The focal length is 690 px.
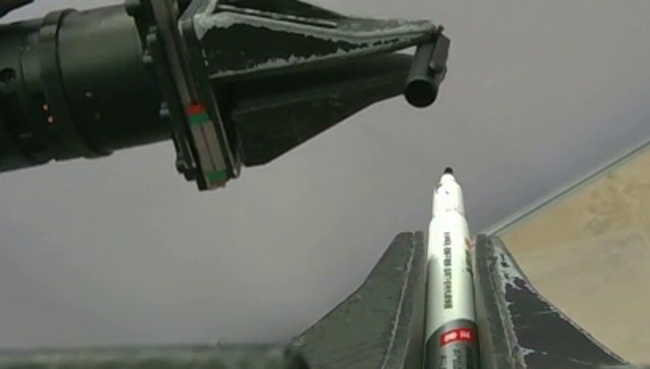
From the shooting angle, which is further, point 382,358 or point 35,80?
point 35,80

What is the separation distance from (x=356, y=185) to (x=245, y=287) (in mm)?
152

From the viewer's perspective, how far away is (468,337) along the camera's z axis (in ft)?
0.37

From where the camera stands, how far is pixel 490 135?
28.05 inches

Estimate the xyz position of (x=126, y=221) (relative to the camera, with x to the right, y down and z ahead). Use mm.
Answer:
(-176, 32, 681)

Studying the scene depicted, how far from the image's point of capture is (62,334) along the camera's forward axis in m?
0.72

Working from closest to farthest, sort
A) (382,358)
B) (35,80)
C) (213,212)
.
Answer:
(382,358), (35,80), (213,212)

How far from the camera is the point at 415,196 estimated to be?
0.73m

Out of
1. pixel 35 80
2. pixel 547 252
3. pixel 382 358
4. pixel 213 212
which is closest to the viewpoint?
pixel 382 358

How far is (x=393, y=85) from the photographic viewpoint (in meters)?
0.24

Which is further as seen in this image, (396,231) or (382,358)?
(396,231)

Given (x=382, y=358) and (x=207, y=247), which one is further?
(x=207, y=247)

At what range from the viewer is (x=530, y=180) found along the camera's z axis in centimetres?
74.5

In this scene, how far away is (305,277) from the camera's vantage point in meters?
0.74

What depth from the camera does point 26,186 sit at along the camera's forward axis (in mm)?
651

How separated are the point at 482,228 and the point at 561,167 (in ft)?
0.37

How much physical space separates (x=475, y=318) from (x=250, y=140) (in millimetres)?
155

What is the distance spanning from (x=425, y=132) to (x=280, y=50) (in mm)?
472

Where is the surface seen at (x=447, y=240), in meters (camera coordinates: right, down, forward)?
(0.024, 0.011, 0.134)

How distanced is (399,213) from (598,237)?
0.690 ft

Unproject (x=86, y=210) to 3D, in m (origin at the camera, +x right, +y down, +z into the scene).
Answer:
(-0.207, 0.022, 0.670)

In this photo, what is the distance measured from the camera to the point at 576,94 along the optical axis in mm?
710

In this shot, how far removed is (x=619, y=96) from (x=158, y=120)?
0.59 m
